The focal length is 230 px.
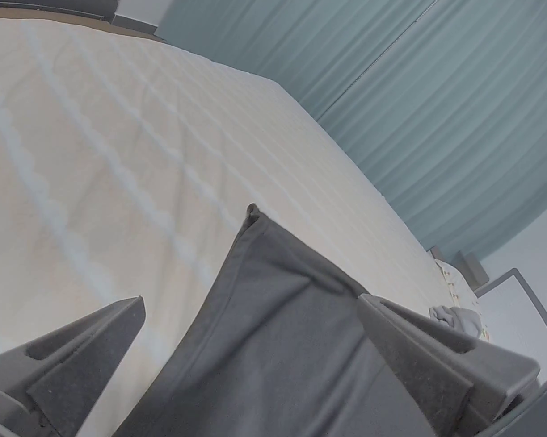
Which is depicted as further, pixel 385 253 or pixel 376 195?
pixel 376 195

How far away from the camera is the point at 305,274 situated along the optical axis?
29.4 cm

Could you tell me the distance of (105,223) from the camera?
15.5 centimetres

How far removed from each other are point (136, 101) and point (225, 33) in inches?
66.43

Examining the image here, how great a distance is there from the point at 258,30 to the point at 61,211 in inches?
70.47

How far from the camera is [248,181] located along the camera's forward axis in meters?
0.337

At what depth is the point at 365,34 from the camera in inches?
45.16

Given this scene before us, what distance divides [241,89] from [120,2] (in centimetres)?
167.4

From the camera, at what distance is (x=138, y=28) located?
1.382 m

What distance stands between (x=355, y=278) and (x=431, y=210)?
1501 mm

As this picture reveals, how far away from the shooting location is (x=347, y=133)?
146.0 centimetres

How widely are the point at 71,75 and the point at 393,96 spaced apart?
1610 mm

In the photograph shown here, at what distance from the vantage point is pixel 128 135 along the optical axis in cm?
21.7

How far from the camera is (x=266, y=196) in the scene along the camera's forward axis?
1.140 feet

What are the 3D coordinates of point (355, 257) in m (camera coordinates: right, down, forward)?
(0.165, 0.080, 0.457)

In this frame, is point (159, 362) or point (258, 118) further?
point (258, 118)

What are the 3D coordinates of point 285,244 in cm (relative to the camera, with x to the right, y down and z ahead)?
(1.5, 3.3, 29.6)

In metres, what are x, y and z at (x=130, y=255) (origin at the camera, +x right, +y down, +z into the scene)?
(-0.109, 0.031, 0.159)

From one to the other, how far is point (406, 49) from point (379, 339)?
170.5 cm

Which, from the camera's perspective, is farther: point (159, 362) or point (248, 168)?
point (248, 168)

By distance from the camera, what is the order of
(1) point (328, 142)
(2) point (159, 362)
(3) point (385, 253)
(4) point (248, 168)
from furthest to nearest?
(1) point (328, 142), (3) point (385, 253), (4) point (248, 168), (2) point (159, 362)

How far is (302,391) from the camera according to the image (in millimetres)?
188

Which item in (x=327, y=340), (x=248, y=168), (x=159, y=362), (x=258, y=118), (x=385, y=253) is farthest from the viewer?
(x=385, y=253)
